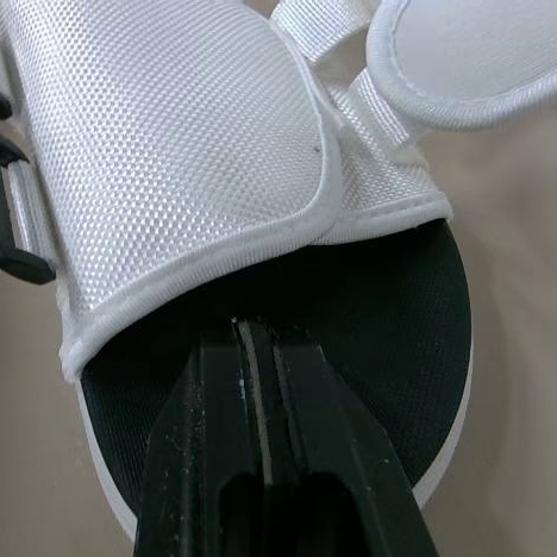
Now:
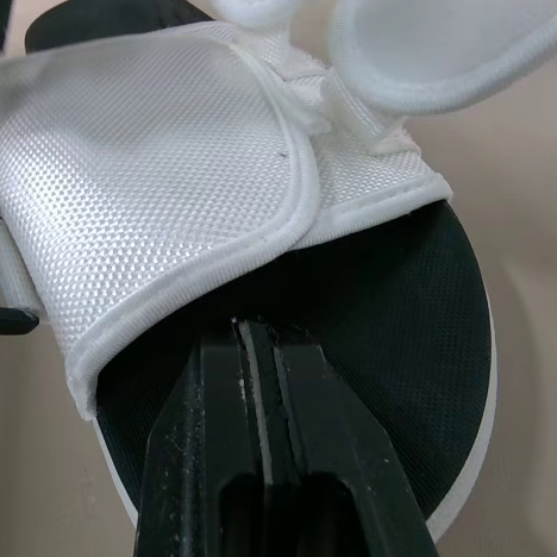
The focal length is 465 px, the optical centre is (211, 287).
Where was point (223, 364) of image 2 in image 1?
on the gripper
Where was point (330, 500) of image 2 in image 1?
on the gripper
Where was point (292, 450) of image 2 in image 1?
on the gripper
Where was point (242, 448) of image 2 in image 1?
on the gripper
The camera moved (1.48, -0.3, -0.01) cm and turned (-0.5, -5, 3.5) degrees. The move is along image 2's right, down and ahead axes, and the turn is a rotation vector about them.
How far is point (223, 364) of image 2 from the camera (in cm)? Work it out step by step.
In image 1: it moves with the camera, so can't triangulate
Estimated depth ≈ 7.2 cm
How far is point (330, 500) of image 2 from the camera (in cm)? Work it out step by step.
In image 1: it moves with the camera, so can't triangulate
Estimated depth ≈ 5.6 cm
